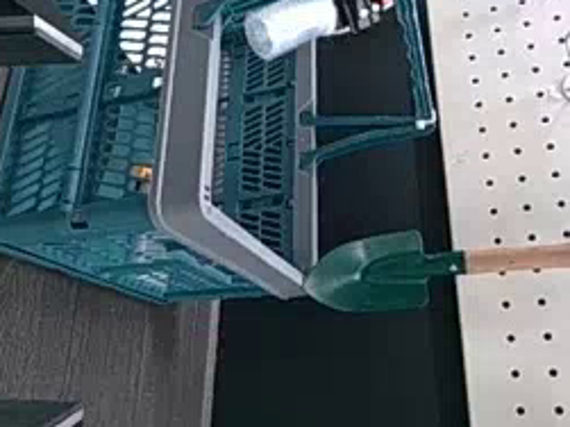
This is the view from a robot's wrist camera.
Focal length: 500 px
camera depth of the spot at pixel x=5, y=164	32 centimeters
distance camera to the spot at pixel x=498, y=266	35 centimeters
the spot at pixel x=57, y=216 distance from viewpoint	29 centimeters
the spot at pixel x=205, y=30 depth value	29 centimeters
